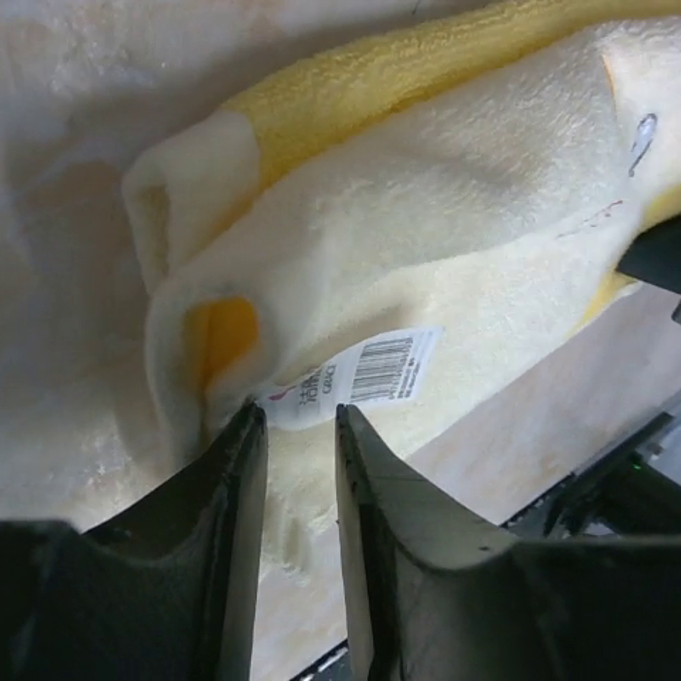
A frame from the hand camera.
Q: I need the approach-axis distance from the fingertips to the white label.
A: 11 millimeters
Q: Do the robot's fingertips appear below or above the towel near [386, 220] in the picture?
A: below
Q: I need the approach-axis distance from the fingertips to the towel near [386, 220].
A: 10 millimeters
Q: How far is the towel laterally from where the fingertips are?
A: 17 millimeters right
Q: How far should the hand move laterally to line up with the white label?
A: 19 millimeters right
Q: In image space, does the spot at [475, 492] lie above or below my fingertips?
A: below
